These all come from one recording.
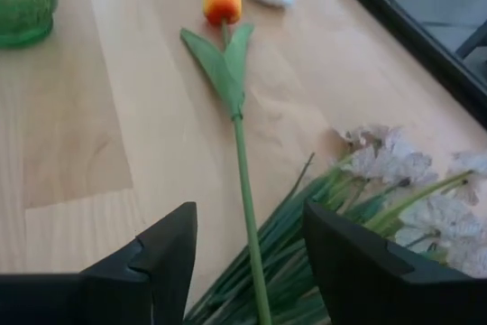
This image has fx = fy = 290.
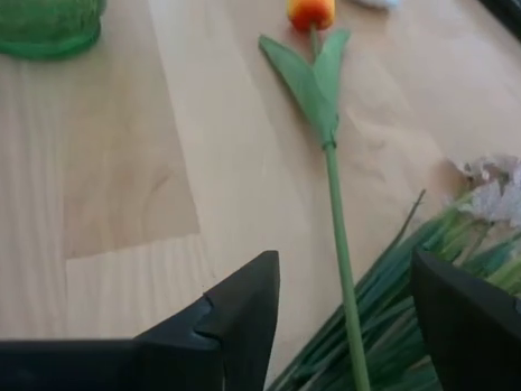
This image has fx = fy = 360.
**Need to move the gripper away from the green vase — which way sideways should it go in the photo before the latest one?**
right

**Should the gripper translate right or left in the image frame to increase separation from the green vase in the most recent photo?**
right

